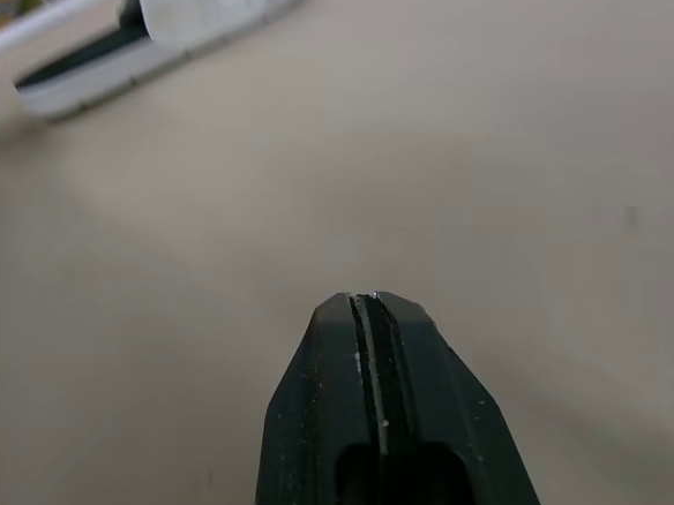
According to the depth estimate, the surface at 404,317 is 7.5 cm from the camera.
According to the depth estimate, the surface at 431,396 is 6.2 cm from the camera.
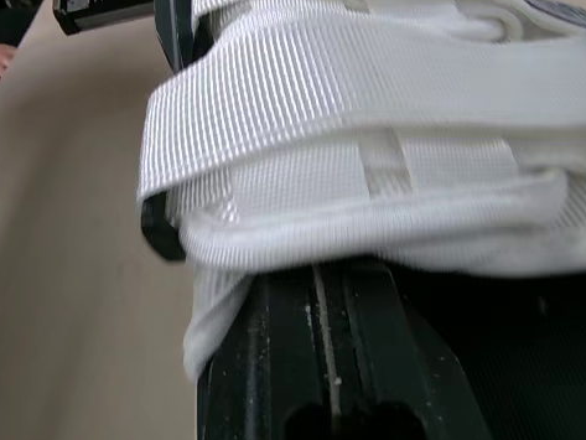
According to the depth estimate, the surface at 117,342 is 13.2 cm from the camera.
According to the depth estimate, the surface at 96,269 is 15.3 cm from the camera.
